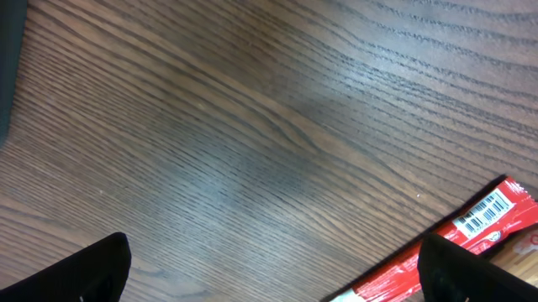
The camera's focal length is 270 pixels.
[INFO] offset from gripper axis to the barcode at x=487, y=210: right: 0.137 meters; down: 0.036 meters
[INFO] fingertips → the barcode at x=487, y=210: 0.156 meters
